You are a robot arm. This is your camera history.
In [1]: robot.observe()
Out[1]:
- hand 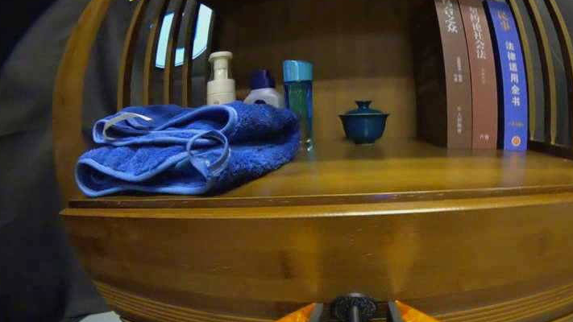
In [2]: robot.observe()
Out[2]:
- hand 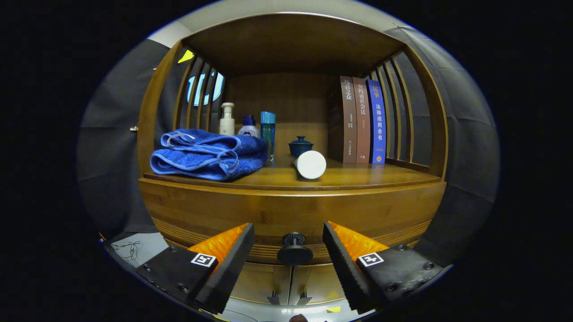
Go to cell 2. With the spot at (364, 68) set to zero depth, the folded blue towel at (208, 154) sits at -6.8 inches.
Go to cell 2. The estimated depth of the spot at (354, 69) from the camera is 14.8 inches.
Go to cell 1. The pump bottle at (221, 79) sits 14.7 inches from the camera.
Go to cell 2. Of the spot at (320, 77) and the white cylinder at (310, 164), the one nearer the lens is the white cylinder at (310, 164).
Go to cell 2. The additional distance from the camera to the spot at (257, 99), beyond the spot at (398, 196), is 12.3 inches.
